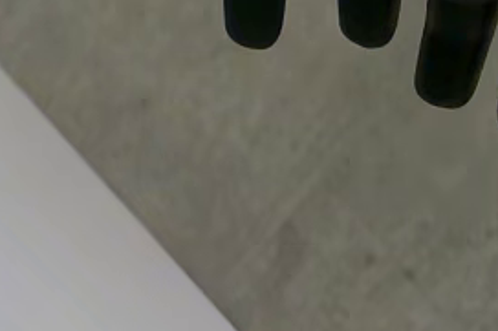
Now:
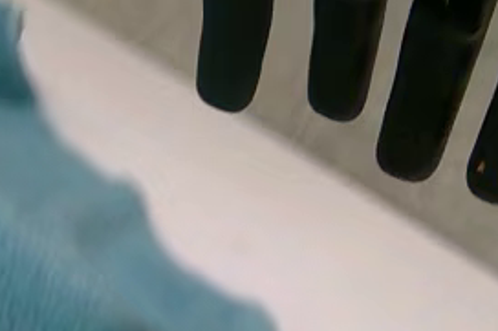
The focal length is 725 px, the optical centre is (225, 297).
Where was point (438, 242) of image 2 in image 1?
out of view
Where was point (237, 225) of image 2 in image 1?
out of view
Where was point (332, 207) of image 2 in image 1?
out of view
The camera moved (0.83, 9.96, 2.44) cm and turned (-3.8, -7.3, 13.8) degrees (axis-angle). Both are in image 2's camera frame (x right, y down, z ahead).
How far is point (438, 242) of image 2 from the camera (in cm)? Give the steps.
In image 1: out of view, so can't triangulate
Depth by eye ≈ 66.6 cm
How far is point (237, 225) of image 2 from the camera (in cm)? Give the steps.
In image 1: out of view, so can't triangulate
Depth by eye ≈ 54.9 cm
